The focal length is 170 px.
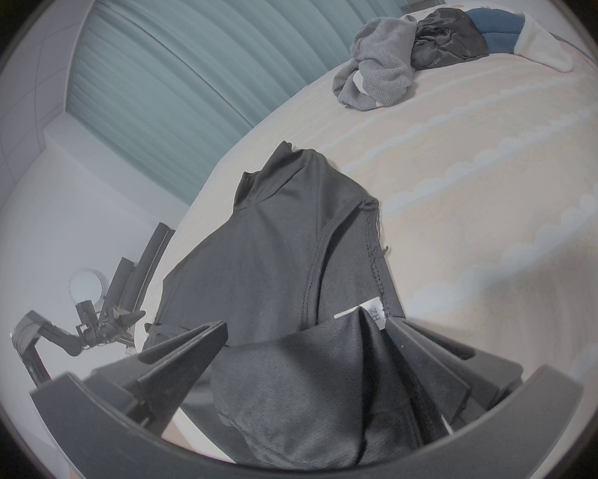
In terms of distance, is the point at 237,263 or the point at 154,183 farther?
the point at 154,183

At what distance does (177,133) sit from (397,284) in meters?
2.211

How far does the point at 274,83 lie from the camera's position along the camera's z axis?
1047mm

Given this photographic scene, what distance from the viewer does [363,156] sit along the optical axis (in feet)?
0.584

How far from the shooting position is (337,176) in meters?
0.171

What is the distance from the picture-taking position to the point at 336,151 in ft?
0.709

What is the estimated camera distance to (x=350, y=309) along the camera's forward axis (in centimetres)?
10.7

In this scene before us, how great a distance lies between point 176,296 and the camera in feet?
1.094

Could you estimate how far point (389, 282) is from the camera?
0.326 ft

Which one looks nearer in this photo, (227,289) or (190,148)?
(227,289)

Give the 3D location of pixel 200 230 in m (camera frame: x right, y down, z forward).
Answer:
(-0.304, -0.027, 0.487)

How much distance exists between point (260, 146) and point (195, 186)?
197.8 cm

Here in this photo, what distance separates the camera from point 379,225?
12.4cm

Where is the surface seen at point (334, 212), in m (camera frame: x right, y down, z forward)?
(0.031, -0.024, 0.151)

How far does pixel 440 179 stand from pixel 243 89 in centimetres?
163.4

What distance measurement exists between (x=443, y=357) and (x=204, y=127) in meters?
2.006

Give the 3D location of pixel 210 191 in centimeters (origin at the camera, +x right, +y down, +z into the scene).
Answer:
(-42.7, -23.0, 75.8)

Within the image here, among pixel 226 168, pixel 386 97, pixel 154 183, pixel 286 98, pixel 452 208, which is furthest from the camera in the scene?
pixel 154 183

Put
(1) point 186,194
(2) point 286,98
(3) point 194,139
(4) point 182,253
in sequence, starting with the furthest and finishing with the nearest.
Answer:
(1) point 186,194
(3) point 194,139
(2) point 286,98
(4) point 182,253

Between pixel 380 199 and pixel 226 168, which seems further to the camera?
pixel 226 168

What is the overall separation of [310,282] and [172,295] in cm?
40.4

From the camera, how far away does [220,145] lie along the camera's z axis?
5.037 feet

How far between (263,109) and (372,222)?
1.582 metres
